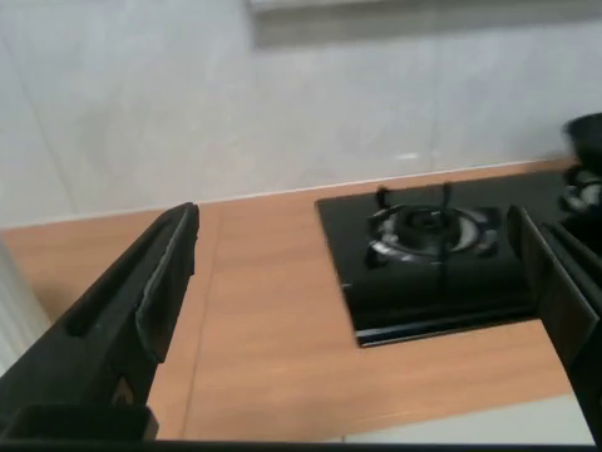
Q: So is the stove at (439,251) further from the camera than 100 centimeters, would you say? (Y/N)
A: N
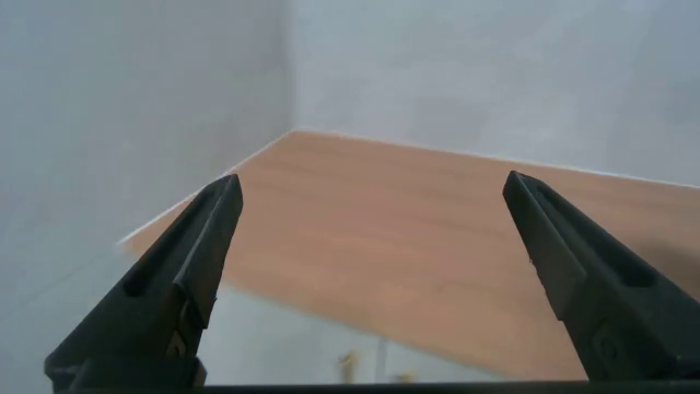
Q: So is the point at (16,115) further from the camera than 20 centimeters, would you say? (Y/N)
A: Y
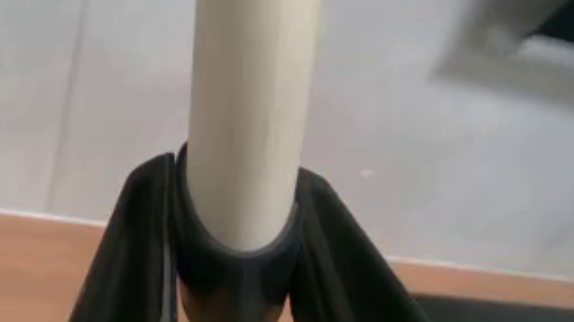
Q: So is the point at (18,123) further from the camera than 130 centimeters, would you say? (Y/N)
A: N
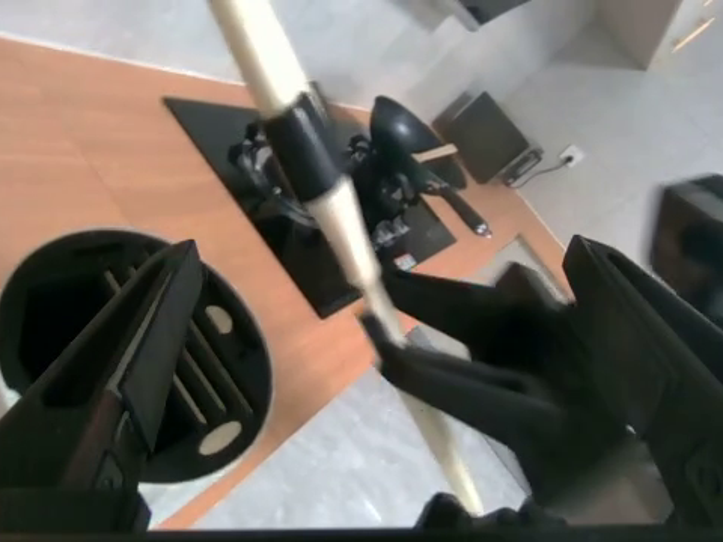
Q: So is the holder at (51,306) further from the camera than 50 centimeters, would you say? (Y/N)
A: N
